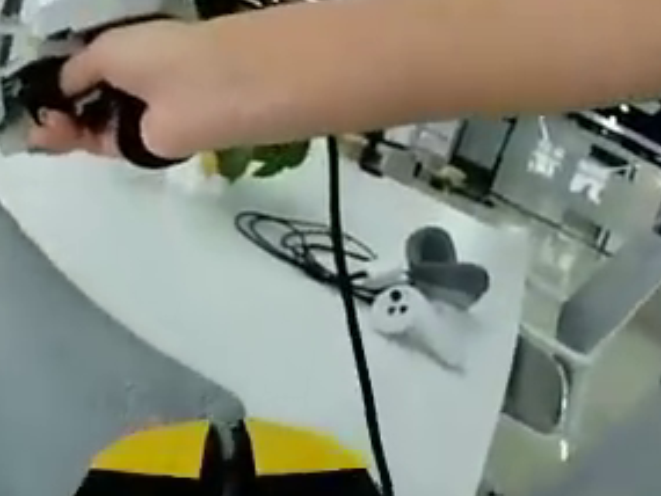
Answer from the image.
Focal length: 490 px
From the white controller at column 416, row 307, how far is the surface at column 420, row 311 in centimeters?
0.8 cm
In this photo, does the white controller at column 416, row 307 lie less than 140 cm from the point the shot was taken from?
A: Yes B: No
A
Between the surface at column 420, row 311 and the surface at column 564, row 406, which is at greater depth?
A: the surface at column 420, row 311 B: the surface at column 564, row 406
B
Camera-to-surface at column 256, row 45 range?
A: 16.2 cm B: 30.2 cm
A
